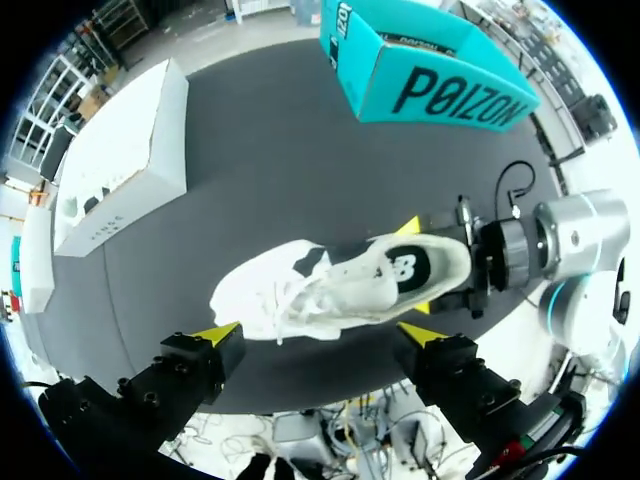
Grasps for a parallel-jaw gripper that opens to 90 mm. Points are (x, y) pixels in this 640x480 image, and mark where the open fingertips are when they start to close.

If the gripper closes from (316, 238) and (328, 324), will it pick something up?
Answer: No

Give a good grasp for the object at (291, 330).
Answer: [[341, 246], [361, 330]]

